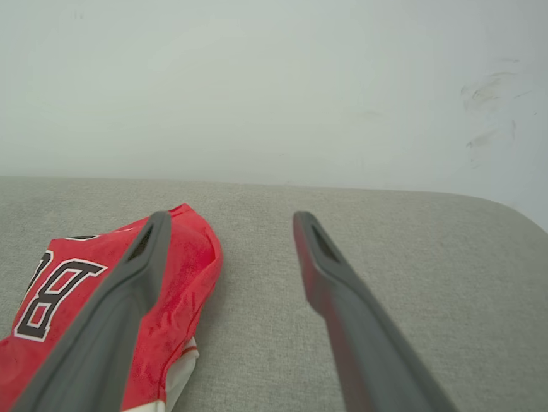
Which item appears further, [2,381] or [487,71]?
[487,71]

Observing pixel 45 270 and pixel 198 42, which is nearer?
pixel 45 270

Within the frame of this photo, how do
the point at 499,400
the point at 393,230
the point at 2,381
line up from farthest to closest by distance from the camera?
1. the point at 393,230
2. the point at 499,400
3. the point at 2,381

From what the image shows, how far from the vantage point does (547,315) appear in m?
0.307

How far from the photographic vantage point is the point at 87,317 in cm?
6.4

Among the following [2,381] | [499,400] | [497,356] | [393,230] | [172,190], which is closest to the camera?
[2,381]

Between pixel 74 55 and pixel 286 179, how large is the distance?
49.9cm

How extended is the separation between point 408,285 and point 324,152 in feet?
1.234

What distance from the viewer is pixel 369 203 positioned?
454mm

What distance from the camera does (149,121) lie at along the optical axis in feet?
2.019

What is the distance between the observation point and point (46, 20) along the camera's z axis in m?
0.514

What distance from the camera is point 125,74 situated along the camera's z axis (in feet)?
1.859

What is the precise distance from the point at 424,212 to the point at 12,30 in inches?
31.55

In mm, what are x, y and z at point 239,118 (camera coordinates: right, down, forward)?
(-68, -176, 611)

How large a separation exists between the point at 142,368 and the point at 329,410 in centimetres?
13.1

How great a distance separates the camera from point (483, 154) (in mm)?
642

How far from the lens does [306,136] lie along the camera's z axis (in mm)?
628

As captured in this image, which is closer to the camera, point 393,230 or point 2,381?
point 2,381

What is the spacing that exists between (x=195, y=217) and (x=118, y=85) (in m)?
0.407

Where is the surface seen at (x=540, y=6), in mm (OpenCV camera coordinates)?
(418, -313, 511)

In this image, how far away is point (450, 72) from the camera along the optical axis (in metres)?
0.566

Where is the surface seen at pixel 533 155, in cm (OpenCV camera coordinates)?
(49.2, -9.7, 63.9)

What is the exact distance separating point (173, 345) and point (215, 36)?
522 mm
